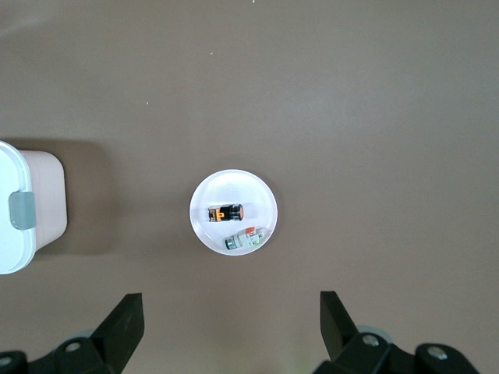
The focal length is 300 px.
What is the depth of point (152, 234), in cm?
66.9
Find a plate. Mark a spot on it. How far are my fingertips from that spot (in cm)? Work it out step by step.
Where the fingertips would meet: pixel (231, 298), depth ≈ 16.4 cm
Plate: pixel (228, 187), depth ≈ 64.2 cm
Ahead = object depth - fingertip depth = 64.2 - 16.4 = 47.8 cm
Right of the fingertips ≈ -3.8 cm
Down from the fingertips ≈ -6.2 cm
Total distance = sqrt(ahead^2 + right^2 + down^2) = sqrt(47.8^2 + (-3.8)^2 + (-6.2)^2) = 48.3 cm
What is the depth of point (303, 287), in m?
0.668
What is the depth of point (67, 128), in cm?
64.6
